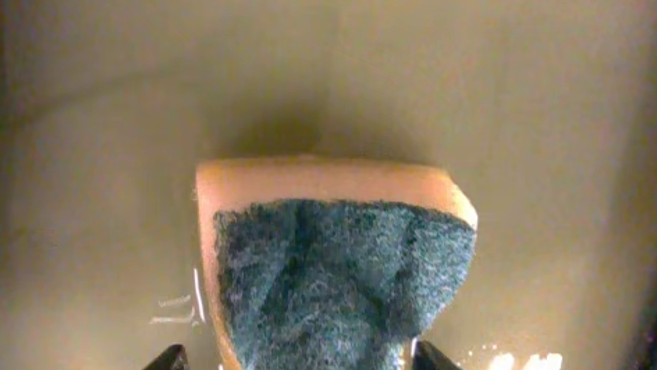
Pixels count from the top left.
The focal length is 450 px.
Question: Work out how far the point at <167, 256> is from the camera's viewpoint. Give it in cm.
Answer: ~10.2 centimetres

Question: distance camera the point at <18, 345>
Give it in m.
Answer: ~0.102 metres

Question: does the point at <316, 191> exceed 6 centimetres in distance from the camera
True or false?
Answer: True

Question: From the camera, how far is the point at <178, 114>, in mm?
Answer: ~94 millimetres

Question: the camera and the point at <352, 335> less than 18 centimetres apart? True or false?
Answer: True

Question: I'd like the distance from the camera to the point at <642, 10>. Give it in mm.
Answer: ~104 millimetres

